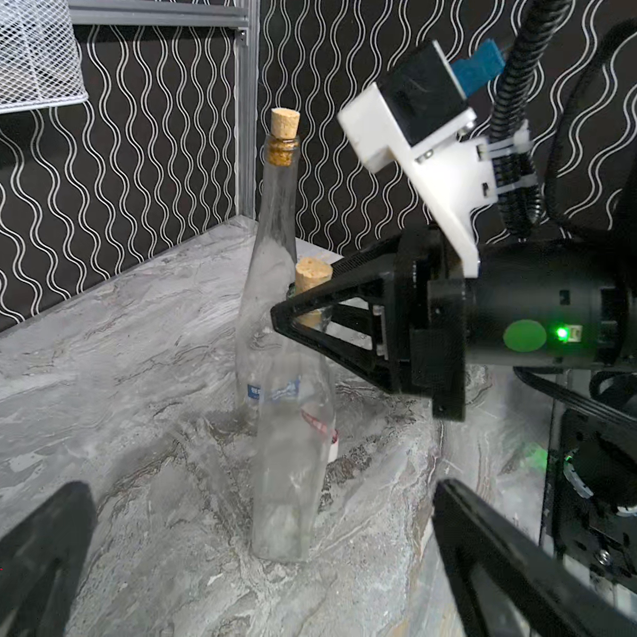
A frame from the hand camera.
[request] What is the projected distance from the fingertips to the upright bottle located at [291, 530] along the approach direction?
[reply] Roughly 134 mm
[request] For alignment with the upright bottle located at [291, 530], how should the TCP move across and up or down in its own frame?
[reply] Right 21 mm, down 225 mm
